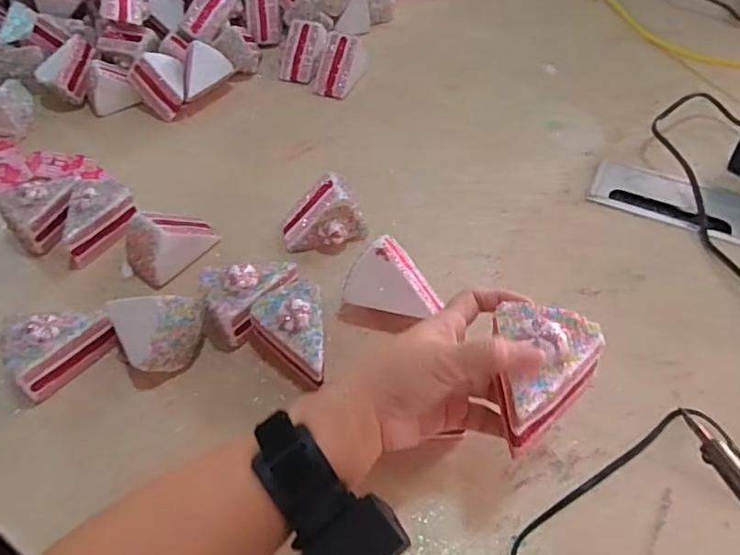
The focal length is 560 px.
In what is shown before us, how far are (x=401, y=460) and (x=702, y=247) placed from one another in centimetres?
37.5

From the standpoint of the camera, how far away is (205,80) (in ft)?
2.39

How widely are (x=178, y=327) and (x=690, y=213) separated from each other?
528 mm

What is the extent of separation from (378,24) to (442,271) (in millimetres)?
513

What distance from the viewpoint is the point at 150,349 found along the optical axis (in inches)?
18.45

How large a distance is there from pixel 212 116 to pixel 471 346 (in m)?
0.57

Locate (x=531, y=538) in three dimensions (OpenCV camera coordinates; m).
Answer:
(0.112, 0.182, 0.434)

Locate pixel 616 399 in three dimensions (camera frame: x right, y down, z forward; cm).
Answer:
(20.0, 9.7, 49.7)

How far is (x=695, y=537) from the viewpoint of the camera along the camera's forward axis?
0.44 metres

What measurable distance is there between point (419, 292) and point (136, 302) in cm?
24.4

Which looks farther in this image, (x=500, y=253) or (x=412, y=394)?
(x=500, y=253)

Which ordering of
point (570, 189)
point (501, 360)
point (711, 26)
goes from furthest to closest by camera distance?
point (711, 26), point (570, 189), point (501, 360)

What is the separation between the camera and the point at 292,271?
525 mm

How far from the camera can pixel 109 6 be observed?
73.1 cm

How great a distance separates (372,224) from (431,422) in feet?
0.93

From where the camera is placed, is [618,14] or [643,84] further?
[618,14]

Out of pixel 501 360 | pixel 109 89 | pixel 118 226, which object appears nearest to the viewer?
pixel 501 360

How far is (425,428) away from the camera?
37.0 centimetres

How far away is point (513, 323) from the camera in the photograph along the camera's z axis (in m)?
0.38

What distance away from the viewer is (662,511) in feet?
1.48

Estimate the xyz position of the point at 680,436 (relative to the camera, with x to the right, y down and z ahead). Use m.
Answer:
(0.239, 0.120, 0.478)

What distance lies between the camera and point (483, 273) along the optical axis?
572mm

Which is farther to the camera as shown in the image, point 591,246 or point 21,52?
point 21,52
